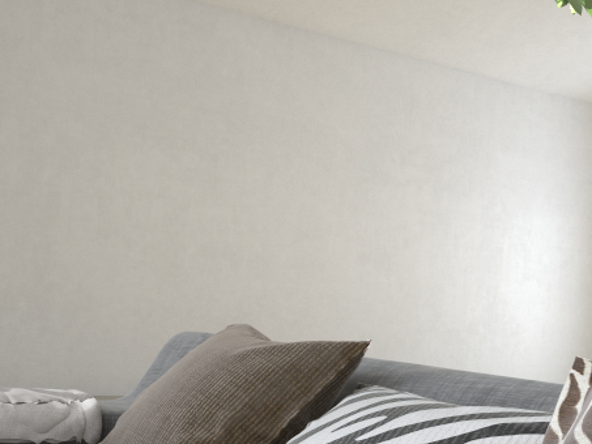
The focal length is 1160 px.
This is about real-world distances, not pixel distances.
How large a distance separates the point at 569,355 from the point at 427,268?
192 centimetres

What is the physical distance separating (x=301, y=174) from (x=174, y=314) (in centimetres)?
146

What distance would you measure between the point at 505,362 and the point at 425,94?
8.08 feet

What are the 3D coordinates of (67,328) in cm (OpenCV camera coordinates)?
(-148, 70, 785)

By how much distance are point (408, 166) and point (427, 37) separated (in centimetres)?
105

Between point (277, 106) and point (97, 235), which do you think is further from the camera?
point (277, 106)

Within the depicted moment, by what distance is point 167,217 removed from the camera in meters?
8.26

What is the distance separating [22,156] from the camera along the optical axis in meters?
7.71

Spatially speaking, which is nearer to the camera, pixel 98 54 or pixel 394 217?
pixel 98 54

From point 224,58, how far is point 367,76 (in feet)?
4.21

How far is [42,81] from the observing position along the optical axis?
7781mm

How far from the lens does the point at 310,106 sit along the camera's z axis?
8918 mm

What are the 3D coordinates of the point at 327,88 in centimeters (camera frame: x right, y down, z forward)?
(25, -102, 901)

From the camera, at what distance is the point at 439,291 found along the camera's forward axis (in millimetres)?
9635

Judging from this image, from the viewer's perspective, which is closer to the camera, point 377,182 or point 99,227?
point 99,227

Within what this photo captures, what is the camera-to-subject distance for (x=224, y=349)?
1.97 metres

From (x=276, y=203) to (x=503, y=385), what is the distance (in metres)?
7.10

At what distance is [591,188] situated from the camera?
35.0 feet

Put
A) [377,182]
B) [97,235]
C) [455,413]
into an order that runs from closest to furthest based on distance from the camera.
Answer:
[455,413]
[97,235]
[377,182]

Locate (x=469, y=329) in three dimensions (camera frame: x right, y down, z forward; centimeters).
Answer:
(148, 92, 982)

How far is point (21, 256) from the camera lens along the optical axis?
7690 mm

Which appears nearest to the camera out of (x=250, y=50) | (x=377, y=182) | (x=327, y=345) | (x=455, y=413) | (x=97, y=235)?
(x=455, y=413)

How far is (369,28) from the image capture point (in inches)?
353
